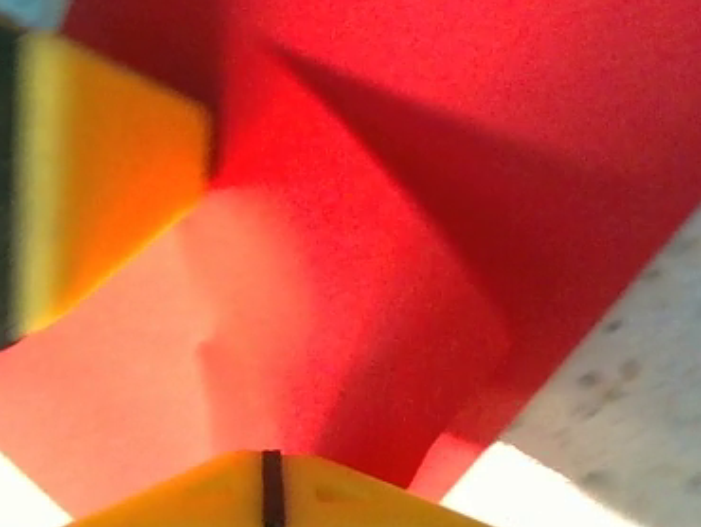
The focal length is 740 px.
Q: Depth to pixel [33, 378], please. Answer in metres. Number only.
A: 0.149
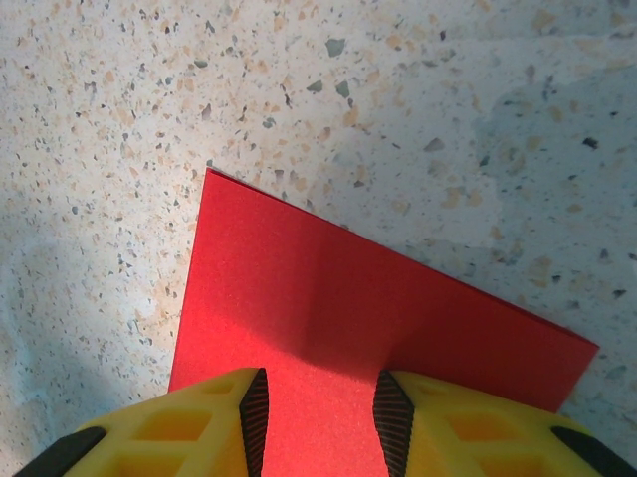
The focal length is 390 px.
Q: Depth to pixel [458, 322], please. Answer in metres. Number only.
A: 0.080
